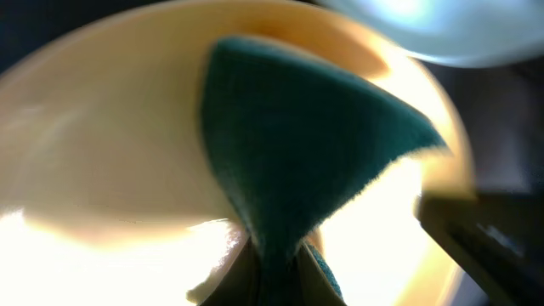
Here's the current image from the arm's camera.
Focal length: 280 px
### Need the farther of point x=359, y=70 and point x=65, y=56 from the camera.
point x=359, y=70

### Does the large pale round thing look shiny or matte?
Shiny, with bright reflections

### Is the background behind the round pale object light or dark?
Mostly dark

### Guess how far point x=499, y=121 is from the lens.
approximately 134 mm

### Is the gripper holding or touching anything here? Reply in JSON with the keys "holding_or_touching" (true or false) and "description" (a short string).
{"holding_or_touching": true, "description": "a dark teal, cloth-like item"}

